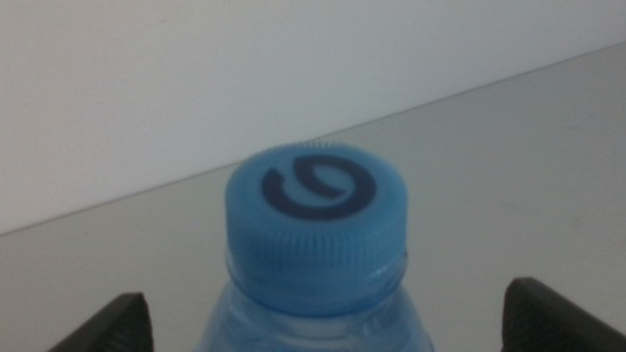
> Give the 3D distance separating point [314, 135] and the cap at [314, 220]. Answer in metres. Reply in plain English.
I'd say 0.102 m.
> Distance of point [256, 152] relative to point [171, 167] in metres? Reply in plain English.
It's about 0.062 m.
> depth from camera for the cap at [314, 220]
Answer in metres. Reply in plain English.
About 0.344 m from the camera.
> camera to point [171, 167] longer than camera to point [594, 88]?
no
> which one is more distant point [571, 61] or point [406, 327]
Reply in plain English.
Point [571, 61] is further away.
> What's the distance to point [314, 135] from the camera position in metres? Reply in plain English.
The depth is 0.430 m.
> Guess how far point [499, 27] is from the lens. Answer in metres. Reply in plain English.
Its depth is about 0.469 m.
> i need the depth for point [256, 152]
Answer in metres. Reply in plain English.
Around 0.410 m.
